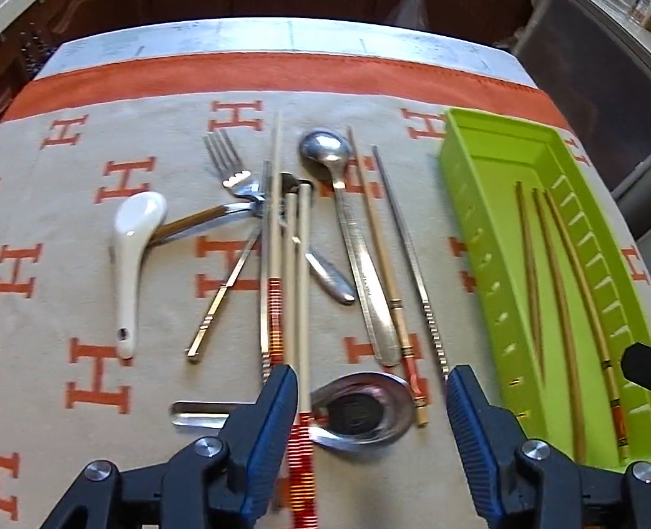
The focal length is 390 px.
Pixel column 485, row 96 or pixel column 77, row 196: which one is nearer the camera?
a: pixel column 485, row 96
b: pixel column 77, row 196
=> b
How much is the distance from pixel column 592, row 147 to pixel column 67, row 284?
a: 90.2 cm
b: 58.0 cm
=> a
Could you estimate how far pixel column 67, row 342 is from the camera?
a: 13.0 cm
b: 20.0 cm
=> b
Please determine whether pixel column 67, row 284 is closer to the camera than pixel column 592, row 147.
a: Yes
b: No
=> a
